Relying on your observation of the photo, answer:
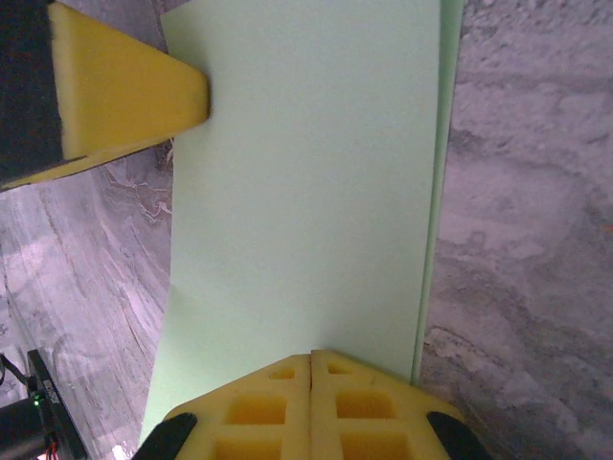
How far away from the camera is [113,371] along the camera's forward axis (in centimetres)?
23.2

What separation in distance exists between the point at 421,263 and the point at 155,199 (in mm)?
116

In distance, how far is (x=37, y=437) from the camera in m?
0.381

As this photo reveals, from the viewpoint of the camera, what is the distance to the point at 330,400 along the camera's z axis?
68 mm

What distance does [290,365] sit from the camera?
0.083 m

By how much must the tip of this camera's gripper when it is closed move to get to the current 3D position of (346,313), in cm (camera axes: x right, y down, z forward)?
(0.8, -1.6, -0.7)

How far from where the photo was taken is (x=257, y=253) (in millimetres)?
107

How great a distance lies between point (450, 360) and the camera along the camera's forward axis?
70 millimetres

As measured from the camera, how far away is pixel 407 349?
7.6cm

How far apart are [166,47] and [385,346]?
11.8cm

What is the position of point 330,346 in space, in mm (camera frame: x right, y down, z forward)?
(6, 28, 92)

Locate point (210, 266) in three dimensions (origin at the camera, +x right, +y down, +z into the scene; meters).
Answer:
(-0.033, 0.012, 0.127)

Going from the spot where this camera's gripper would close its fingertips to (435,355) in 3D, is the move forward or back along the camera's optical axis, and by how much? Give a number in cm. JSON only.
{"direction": "back", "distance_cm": 2.2}

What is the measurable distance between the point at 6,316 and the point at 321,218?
2.445 feet

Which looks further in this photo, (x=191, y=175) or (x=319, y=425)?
(x=191, y=175)

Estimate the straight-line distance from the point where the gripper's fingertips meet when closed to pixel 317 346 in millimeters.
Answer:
6

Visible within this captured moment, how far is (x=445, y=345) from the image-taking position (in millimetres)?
70

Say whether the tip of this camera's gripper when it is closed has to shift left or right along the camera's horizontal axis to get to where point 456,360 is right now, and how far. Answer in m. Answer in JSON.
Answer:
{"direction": "right", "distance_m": 0.026}

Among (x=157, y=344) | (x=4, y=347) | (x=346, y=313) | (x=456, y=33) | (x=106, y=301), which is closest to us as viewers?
(x=456, y=33)

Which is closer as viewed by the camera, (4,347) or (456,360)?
(456,360)

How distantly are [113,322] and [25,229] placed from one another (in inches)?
10.22

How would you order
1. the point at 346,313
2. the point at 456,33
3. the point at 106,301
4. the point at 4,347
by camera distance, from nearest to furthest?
the point at 456,33
the point at 346,313
the point at 106,301
the point at 4,347

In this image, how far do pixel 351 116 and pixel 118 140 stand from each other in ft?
0.197

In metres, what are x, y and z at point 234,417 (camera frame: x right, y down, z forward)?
(-0.014, 0.035, 0.070)

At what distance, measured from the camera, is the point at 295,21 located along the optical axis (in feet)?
0.275

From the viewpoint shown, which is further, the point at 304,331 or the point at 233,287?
the point at 233,287

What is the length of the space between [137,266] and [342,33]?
0.145 metres
